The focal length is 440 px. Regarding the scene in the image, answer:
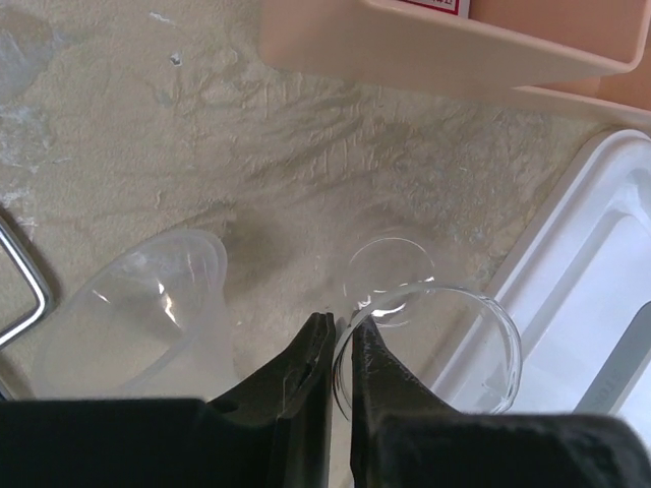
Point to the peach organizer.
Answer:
(418, 46)

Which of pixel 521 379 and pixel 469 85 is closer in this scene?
pixel 469 85

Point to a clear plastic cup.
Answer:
[149,305]

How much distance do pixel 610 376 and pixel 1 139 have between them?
1.007 ft

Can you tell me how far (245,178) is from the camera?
0.555 feet

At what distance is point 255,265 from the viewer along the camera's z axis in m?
0.18

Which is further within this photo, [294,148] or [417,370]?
[417,370]

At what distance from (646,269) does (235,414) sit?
0.26m

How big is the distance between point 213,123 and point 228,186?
2.3 centimetres

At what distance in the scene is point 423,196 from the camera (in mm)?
196

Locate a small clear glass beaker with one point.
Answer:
[459, 346]

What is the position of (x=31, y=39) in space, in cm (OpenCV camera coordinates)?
(-8.8, -6.2, 14.0)

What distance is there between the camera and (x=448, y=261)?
0.21 meters

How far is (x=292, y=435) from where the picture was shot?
0.05 meters

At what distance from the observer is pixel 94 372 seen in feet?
0.55

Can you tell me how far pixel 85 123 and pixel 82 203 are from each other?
26mm

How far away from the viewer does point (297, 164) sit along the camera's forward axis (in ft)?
0.57

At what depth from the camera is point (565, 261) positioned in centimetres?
21.3

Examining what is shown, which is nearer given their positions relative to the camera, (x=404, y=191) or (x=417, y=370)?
(x=404, y=191)

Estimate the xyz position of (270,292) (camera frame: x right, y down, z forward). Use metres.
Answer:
(-0.022, 0.020, 0.182)
